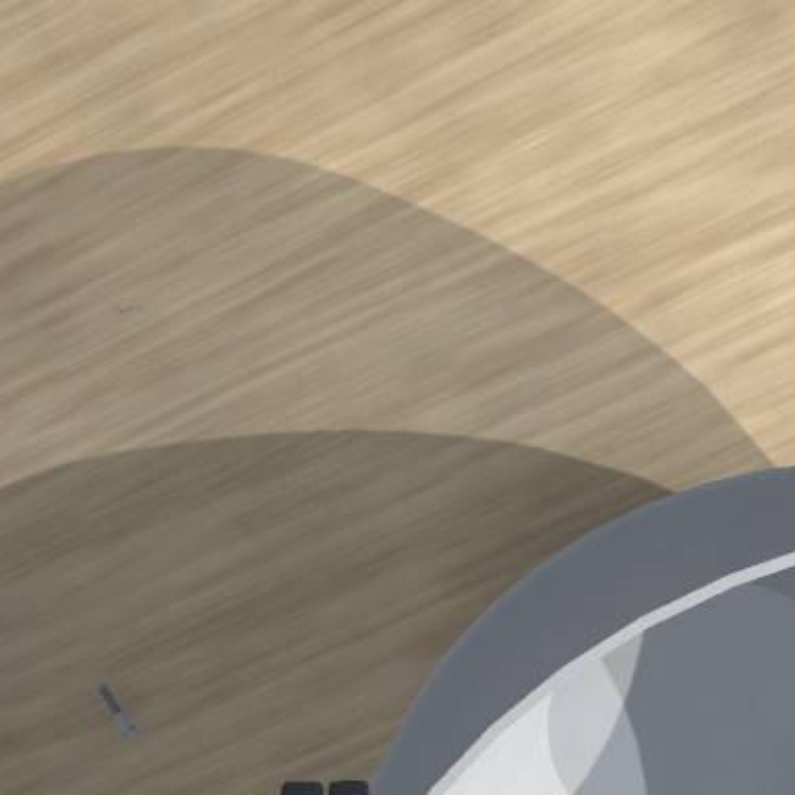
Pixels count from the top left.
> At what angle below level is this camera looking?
77 deg.
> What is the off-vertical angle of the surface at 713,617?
90 deg.
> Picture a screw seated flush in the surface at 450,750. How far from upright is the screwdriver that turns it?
89 deg.
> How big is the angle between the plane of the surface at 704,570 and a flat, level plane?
88 deg.
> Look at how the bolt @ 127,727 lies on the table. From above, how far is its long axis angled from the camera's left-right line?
64 deg.
